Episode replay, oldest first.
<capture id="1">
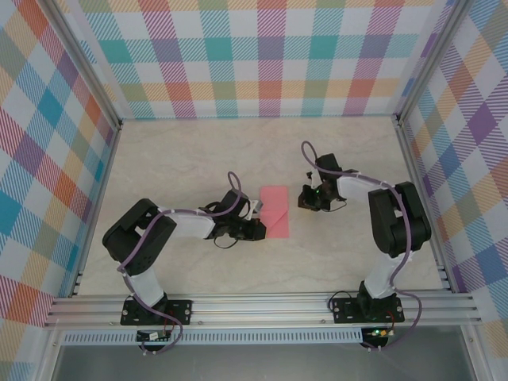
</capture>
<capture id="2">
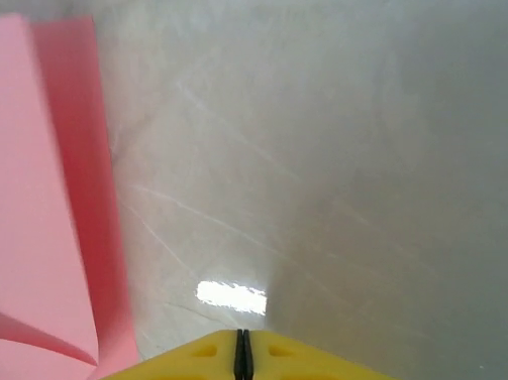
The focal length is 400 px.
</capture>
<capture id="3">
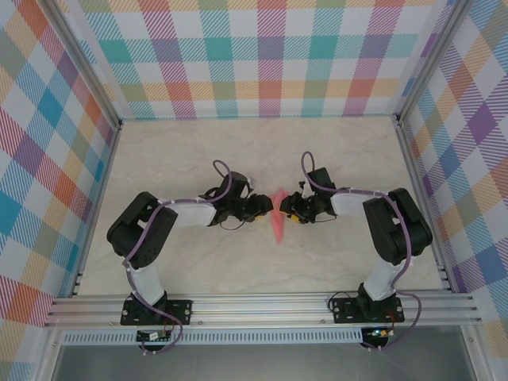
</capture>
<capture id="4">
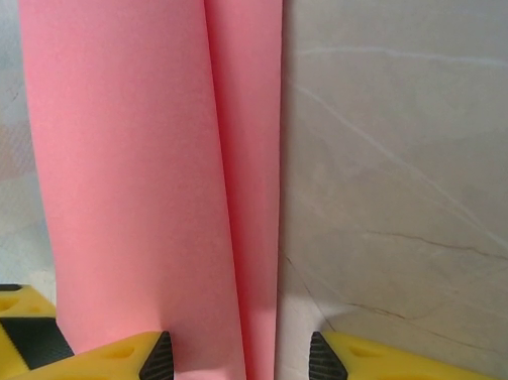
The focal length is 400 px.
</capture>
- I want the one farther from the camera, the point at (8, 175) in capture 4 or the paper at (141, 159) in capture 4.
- the point at (8, 175) in capture 4
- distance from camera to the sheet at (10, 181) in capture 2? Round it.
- ~11 cm
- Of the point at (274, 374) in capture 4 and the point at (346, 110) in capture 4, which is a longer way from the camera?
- the point at (274, 374) in capture 4
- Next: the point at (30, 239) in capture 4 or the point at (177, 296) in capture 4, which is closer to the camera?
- the point at (177, 296) in capture 4
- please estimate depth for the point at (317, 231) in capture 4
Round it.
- ~8 cm
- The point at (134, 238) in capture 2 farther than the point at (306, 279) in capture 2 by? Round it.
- ~2 cm
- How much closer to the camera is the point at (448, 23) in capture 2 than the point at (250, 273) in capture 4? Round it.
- 2 cm
